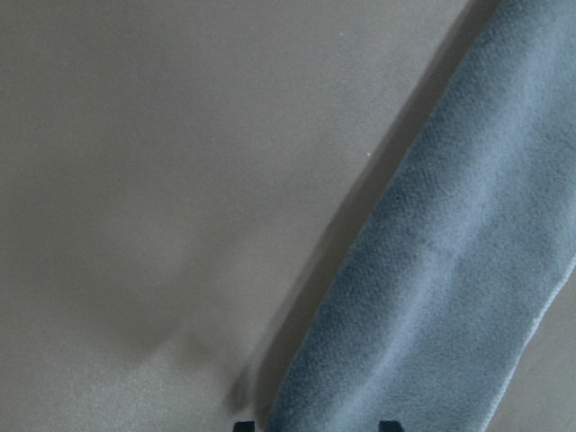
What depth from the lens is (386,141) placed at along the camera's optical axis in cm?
17.0

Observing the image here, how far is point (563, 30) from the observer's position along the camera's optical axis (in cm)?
18.3

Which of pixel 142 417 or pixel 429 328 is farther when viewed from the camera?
pixel 429 328

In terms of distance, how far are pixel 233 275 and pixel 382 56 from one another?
0.10m

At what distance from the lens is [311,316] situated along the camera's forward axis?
0.17m

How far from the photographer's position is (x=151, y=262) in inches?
5.72

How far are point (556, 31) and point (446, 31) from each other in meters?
0.05

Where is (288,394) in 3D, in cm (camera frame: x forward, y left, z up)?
(16.5, 0.0, -7.0)

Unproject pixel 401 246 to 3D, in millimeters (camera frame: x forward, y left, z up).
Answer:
(166, -45, -11)

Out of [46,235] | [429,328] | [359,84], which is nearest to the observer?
[46,235]

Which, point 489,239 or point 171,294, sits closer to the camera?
point 171,294

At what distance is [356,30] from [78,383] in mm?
162

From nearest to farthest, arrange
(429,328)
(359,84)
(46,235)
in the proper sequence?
1. (46,235)
2. (359,84)
3. (429,328)

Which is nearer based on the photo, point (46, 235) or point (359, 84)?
point (46, 235)

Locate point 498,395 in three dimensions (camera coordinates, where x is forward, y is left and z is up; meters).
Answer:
(0.204, -0.103, -0.087)

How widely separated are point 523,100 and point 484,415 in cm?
14.9

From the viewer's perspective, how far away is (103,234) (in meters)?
0.14

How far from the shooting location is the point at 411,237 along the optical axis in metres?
0.17

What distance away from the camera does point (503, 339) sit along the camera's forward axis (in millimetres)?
200

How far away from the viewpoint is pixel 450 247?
0.18m

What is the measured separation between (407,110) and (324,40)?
0.145 ft

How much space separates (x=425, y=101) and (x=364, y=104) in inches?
1.13

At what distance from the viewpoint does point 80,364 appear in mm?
142
